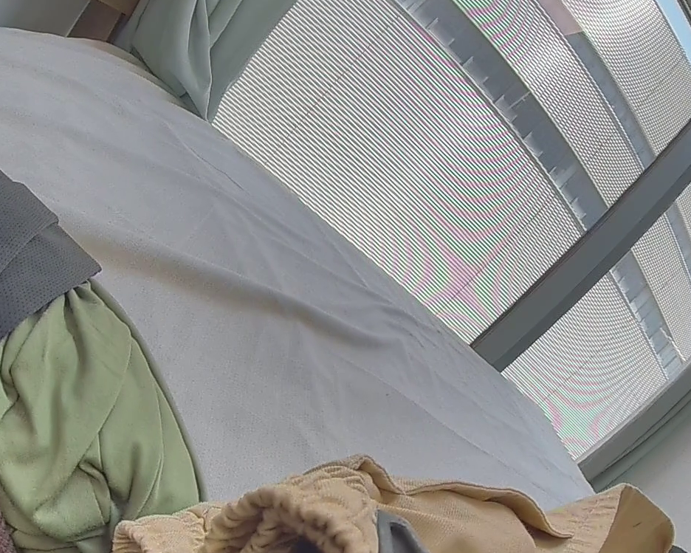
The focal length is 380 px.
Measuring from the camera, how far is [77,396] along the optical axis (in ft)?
0.411

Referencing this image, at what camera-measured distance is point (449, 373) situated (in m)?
0.745

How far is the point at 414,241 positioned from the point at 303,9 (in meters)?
0.760

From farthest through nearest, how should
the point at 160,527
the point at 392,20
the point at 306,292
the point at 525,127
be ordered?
the point at 525,127 → the point at 392,20 → the point at 306,292 → the point at 160,527

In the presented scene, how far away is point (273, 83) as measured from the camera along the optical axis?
978 millimetres

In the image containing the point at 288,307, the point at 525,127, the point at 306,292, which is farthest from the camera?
the point at 525,127

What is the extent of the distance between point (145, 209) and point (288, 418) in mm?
241

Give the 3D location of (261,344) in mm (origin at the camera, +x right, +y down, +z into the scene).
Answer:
(-73, 58, 323)

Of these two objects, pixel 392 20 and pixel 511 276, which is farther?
pixel 511 276

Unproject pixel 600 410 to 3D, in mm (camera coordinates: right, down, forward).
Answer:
(1237, 619, 1558)

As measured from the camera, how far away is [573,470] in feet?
3.232

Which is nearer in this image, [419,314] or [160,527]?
[160,527]

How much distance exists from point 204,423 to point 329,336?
0.239 metres

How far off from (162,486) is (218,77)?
0.990m

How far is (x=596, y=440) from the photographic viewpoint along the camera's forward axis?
5.389 feet

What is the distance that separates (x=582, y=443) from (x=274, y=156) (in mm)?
1917

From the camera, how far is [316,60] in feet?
3.169

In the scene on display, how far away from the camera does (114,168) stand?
36.1 centimetres

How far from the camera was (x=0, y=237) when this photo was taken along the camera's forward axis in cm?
13.3

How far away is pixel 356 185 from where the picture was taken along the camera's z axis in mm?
1141

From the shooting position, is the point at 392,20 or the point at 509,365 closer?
the point at 392,20

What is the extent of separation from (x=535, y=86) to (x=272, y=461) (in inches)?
51.45

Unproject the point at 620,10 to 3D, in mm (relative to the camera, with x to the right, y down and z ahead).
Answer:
(928, -941, 998)
